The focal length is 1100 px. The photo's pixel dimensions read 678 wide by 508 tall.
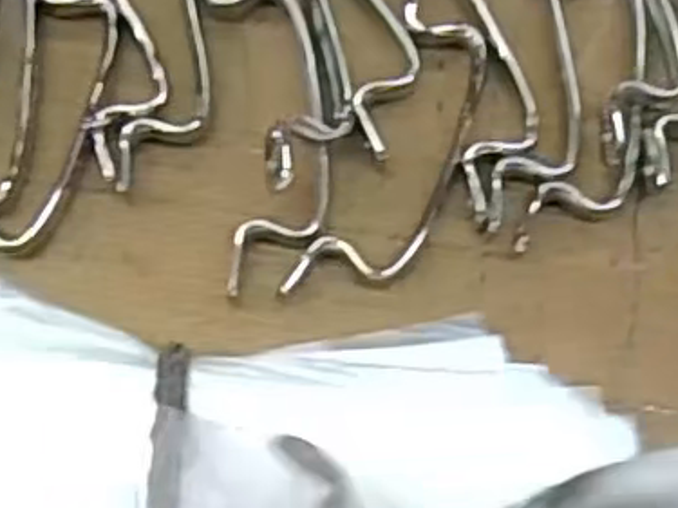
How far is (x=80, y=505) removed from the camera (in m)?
0.337

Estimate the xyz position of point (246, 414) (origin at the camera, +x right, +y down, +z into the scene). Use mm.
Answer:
(-29, 49, 347)

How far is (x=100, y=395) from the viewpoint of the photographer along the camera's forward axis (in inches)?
13.66

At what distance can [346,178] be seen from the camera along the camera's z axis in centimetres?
39.2

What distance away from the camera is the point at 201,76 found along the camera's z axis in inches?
15.41

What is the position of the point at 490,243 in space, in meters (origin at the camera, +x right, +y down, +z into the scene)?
(0.052, -0.004, 0.381)

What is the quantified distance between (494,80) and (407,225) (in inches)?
2.45

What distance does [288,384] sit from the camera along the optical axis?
1.170 feet

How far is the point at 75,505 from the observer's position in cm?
33.7

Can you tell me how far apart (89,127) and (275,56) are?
0.072 metres

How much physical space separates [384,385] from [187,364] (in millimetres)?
64

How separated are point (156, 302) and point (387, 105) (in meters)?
0.108

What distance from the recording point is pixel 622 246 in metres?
0.381

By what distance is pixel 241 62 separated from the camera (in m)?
0.400

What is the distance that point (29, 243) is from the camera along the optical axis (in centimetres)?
38.0

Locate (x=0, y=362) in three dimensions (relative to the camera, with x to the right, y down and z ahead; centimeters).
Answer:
(-10.7, 3.4, 35.2)
